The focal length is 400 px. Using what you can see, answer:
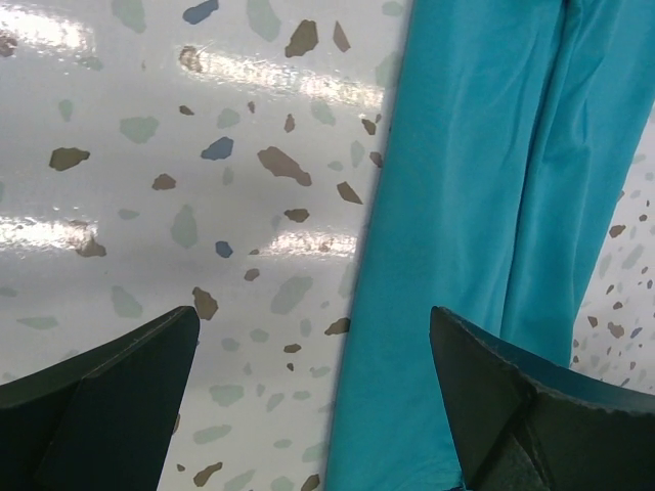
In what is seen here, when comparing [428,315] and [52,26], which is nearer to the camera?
[52,26]

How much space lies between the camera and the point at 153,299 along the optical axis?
19.5 cm

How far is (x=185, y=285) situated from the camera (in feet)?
0.654

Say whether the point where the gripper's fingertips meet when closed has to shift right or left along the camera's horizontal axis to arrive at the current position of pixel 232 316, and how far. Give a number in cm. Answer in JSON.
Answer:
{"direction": "left", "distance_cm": 4.6}

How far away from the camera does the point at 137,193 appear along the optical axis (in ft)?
0.588

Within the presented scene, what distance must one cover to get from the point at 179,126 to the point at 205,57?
3.2 cm

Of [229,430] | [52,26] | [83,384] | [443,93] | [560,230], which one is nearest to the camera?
[83,384]

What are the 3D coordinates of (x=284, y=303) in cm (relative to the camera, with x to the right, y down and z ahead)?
(-2.8, 3.0, 22.4)

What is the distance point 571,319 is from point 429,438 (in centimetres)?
14.1

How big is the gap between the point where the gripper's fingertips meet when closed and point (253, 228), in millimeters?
74

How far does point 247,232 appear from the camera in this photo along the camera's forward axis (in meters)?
0.204

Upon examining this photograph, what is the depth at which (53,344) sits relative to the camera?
184 millimetres

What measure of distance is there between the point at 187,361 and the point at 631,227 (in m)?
0.357

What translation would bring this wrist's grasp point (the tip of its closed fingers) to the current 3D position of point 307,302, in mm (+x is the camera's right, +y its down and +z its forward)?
(-7, 6, 81)

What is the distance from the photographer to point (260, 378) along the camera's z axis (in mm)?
232

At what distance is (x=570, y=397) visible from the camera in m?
0.067

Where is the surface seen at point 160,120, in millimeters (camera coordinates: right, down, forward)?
(-76, -57, 174)

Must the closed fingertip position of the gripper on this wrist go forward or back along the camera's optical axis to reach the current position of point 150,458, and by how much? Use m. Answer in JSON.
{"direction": "back", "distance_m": 0.040}

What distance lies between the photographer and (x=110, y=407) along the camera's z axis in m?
0.088

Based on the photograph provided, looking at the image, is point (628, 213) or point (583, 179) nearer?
point (583, 179)

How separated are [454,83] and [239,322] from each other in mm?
174

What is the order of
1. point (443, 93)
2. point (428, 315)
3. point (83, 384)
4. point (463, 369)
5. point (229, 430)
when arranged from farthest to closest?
point (428, 315)
point (229, 430)
point (443, 93)
point (463, 369)
point (83, 384)

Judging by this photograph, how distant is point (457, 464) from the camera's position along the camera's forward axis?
0.995ft

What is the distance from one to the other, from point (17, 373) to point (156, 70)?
0.151 metres

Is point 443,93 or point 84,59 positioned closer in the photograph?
point 84,59

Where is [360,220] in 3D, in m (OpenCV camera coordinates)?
(0.015, -0.016, 0.227)

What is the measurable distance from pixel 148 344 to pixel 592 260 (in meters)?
0.320
